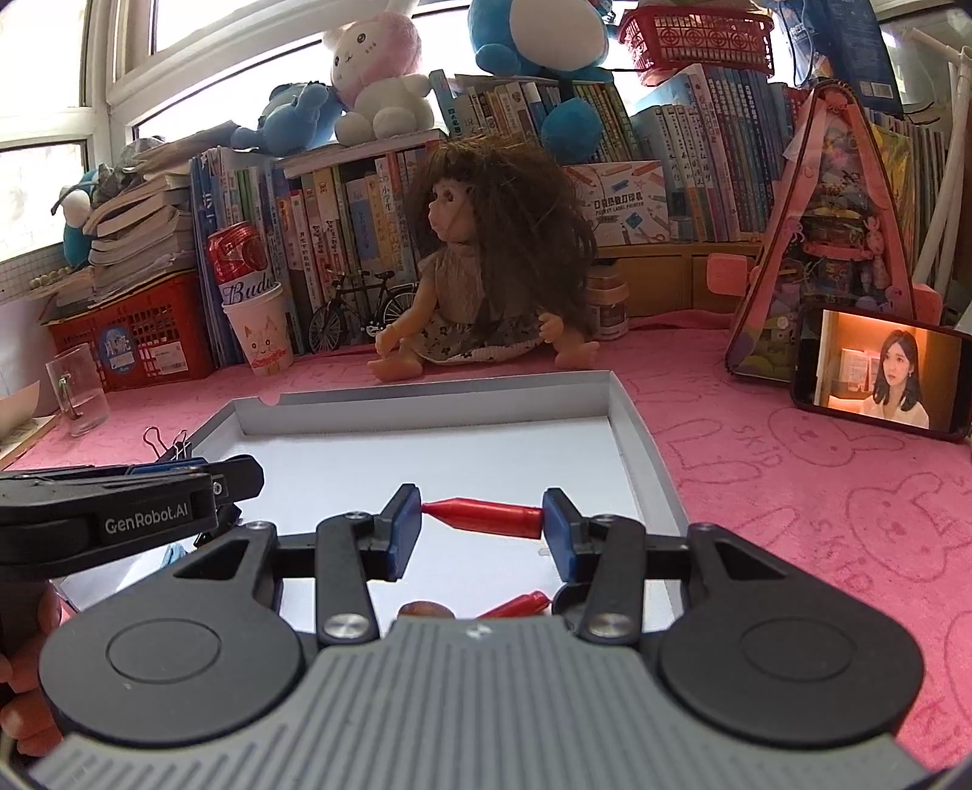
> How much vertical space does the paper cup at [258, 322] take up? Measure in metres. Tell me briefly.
I'd say 0.089 m.
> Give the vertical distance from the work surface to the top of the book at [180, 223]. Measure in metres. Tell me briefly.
Its top is 0.216 m up.
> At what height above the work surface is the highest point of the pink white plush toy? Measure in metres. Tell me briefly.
It reaches 0.434 m.
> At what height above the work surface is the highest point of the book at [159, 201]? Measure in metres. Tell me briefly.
It reaches 0.253 m.
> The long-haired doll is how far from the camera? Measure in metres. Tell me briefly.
0.375 m or so.
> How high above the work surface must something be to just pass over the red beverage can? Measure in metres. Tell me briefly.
It reaches 0.173 m.
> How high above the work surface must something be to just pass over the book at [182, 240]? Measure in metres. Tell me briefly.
It reaches 0.196 m.
